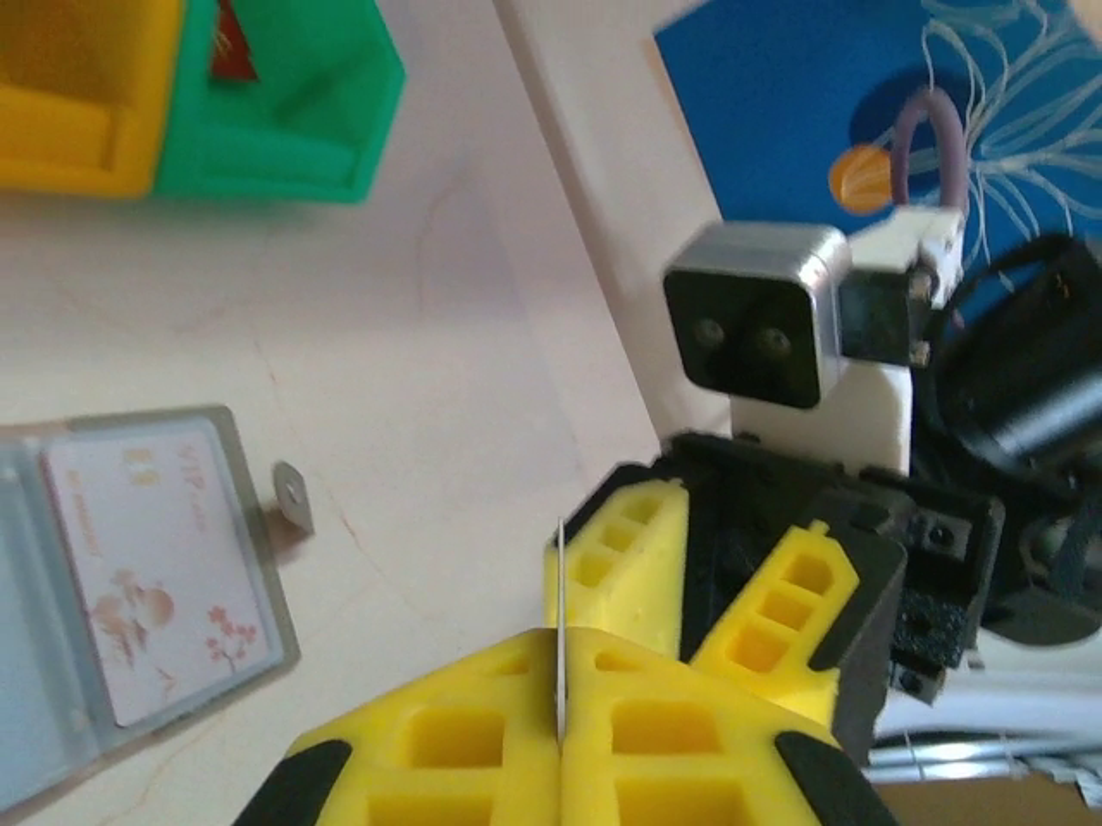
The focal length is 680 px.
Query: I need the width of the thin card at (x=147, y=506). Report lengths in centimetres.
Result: 5.7
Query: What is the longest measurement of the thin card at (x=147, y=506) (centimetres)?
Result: 8.9
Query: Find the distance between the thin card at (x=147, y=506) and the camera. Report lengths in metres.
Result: 0.221
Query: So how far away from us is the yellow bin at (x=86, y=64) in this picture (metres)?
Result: 0.218
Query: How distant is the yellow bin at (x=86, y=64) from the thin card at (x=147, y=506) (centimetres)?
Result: 14.5
